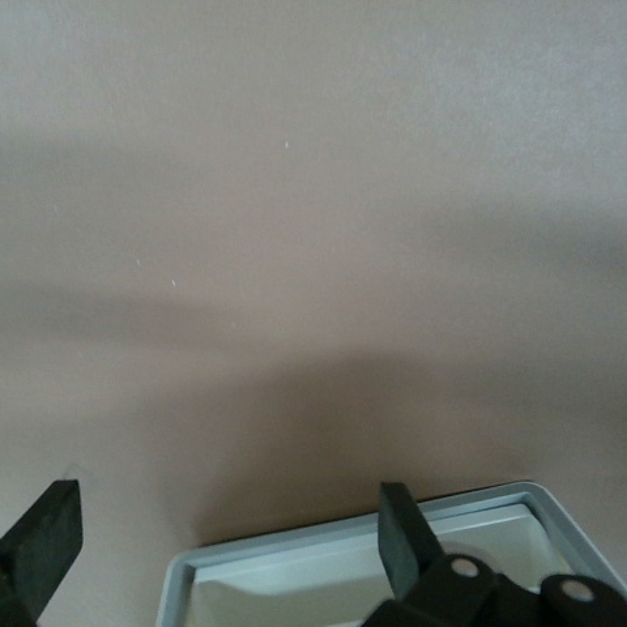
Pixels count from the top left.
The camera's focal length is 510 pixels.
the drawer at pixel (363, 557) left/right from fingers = right by 0.09 m
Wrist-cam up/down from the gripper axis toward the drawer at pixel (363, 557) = down
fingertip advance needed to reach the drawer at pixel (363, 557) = 0.19 m
